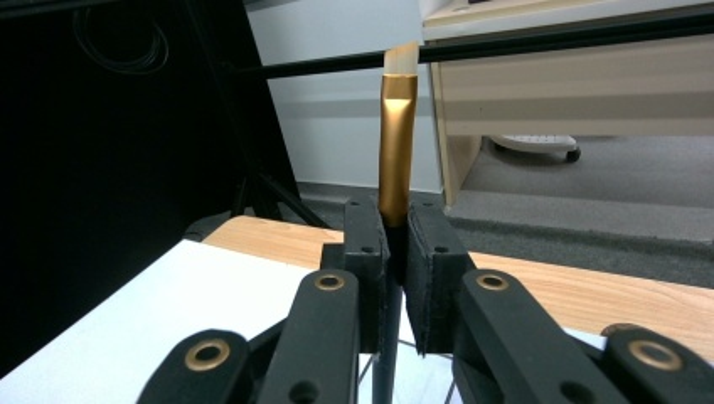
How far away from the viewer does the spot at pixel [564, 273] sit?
36.4 cm.
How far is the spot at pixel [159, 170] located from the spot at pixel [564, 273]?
130.3 cm.
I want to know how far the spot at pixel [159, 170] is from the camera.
128.6 cm.
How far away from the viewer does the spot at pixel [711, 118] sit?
100.1 cm.
